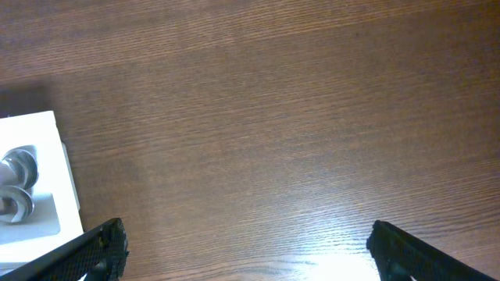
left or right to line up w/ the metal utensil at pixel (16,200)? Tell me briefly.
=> Left, I think.
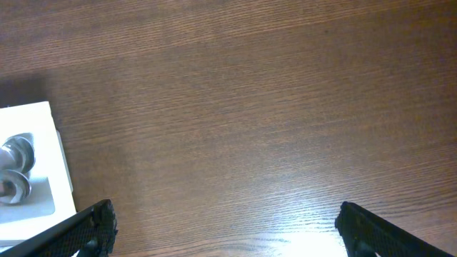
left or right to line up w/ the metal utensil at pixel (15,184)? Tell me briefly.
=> Left, I think.
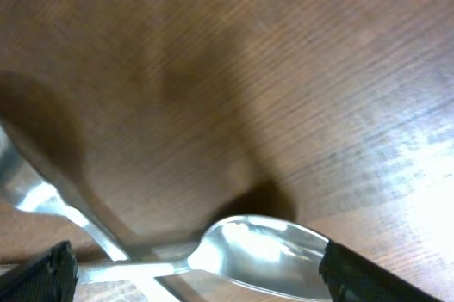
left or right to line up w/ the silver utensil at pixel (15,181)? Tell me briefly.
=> Left, I think.
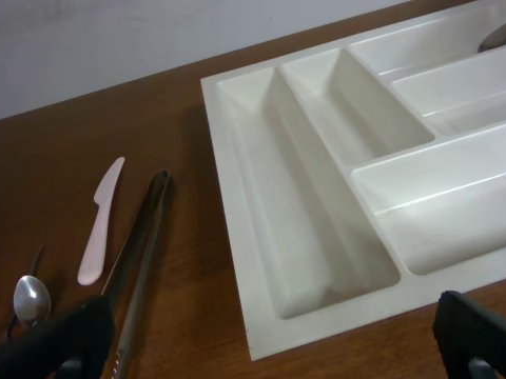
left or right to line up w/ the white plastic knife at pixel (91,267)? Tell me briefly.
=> Left, I think.
